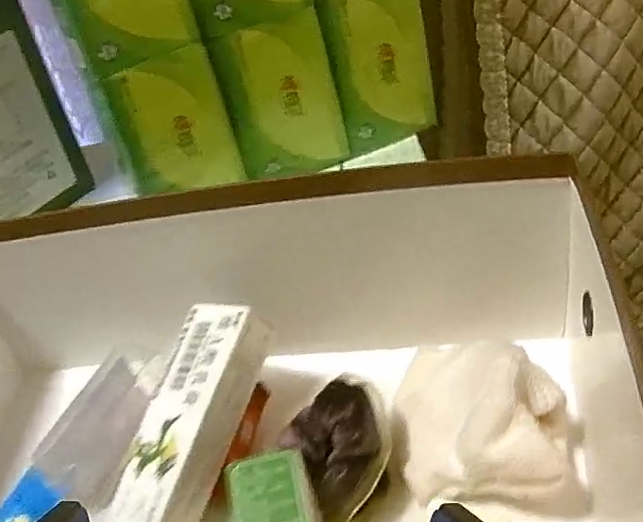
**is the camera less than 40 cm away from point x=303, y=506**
yep

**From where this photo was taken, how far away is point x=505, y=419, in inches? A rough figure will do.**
In camera coordinates, point x=505, y=419 has a depth of 11 in.

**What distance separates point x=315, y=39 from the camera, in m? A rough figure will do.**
Point x=315, y=39 is at a depth of 0.49 m.

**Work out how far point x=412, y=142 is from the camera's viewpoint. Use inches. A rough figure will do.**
The depth of point x=412, y=142 is 22 in.

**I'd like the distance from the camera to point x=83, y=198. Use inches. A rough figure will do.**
Along the camera's viewing axis, point x=83, y=198 is 23 in out.

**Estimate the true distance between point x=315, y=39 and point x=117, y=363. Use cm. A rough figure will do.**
From point x=315, y=39 to point x=117, y=363 it is 27 cm.

